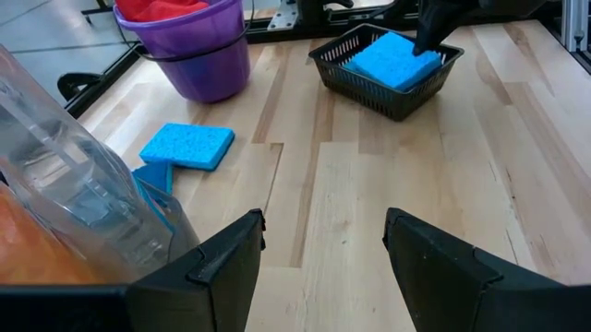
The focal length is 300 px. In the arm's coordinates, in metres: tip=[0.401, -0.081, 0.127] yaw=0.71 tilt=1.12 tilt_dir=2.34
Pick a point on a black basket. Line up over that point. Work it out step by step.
Black basket: at (394, 102)
Where the gripper would land: below the image
Gap right in the image ≈ 0.086 m
Gap up in the image ≈ 0.227 m
Image right, in the arm's axes = (cos(yaw), sin(yaw)) = (cos(0.71), sin(0.71)) = (0.758, 0.652)
Image up, in the arm's axes = (-sin(yaw), cos(yaw)) = (-0.652, 0.758)
Move = gap right × image right + gap up × image up = 0.086 × (0.758, 0.652) + 0.227 × (-0.652, 0.758) = (-0.083, 0.228) m
Goal = tip + move = (0.401, -0.081) + (-0.083, 0.228) = (0.318, 0.147) m
Length of the move = √((-0.083)² + 0.228²) = 0.243 m
Lined up already (within 0.02 m)? 0.243 ≥ 0.02, so no
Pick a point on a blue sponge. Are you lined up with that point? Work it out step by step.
Blue sponge: at (191, 146)
Where the gripper would land: below the image
Gap right in the image ≈ -0.157 m
Gap up in the image ≈ 0.207 m
Image right, in the arm's axes = (cos(yaw), sin(yaw)) = (cos(0.71), sin(0.71)) = (0.758, 0.652)
Image up, in the arm's axes = (-sin(yaw), cos(yaw)) = (-0.652, 0.758)
Move = gap right × image right + gap up × image up = -0.157 × (0.758, 0.652) + 0.207 × (-0.652, 0.758) = (-0.254, 0.055) m
Goal = tip + move = (0.401, -0.081) + (-0.254, 0.055) = (0.147, -0.026) m
Length of the move = √((-0.254)² + 0.055²) = 0.260 m
Lined up (within 0.02 m)? 0.260 ≥ 0.02, so no
